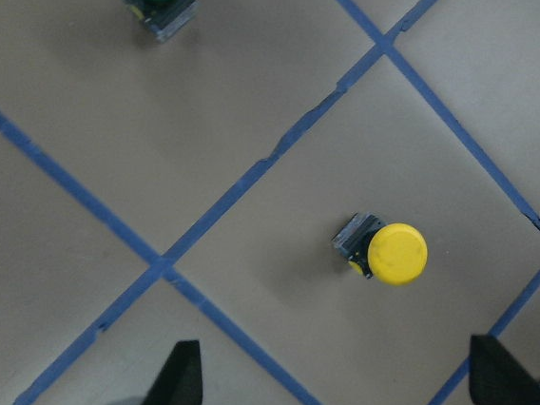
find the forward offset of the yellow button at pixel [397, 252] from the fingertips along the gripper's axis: 111 millimetres more.
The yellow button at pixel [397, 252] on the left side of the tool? no
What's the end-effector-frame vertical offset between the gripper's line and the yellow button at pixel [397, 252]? Jog 7 millimetres up.
